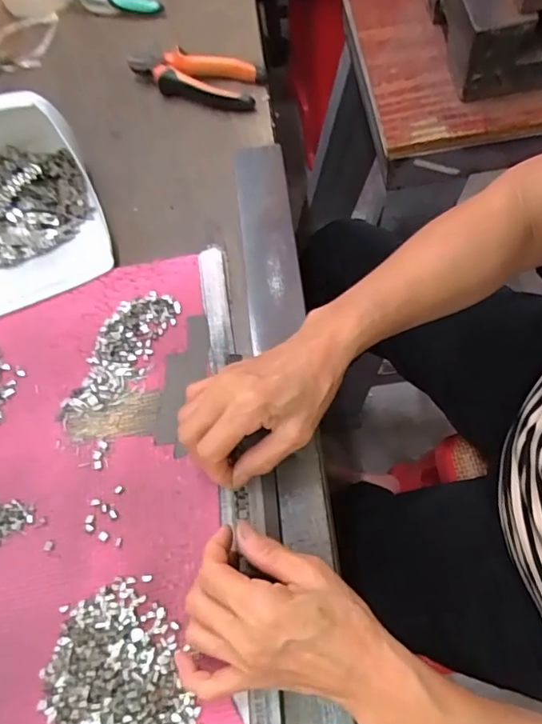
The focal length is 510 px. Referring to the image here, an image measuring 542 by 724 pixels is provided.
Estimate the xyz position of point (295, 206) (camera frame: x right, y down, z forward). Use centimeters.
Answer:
(7.4, -43.2, 145.2)

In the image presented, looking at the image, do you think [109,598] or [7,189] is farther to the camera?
[7,189]

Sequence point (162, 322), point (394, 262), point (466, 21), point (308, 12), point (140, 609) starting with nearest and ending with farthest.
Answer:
point (140, 609) → point (394, 262) → point (162, 322) → point (466, 21) → point (308, 12)

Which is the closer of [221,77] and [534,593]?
[534,593]

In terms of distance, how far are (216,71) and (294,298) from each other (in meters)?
0.294

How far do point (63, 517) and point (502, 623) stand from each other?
0.442 m

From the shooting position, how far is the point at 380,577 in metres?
0.565

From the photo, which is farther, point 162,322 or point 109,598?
point 162,322

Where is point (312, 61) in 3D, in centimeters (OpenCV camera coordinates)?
(10.2, -70.7, 123.9)

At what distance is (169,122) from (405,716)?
571mm

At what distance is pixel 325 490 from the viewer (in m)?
0.383

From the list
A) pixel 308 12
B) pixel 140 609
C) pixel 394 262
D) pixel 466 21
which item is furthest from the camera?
pixel 308 12

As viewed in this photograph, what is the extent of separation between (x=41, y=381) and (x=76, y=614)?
192 millimetres

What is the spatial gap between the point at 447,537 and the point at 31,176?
1.886 feet

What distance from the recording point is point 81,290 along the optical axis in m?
0.484

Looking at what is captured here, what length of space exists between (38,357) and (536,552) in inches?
18.11

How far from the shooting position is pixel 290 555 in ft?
1.042

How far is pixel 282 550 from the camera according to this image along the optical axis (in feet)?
1.056

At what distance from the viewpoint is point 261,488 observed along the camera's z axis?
14.76 inches

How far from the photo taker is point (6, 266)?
1.651 feet

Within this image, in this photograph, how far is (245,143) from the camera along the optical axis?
0.532 metres

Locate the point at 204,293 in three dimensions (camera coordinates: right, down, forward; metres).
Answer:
(-0.057, -0.059, 0.457)

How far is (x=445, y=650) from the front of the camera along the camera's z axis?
1.667 ft
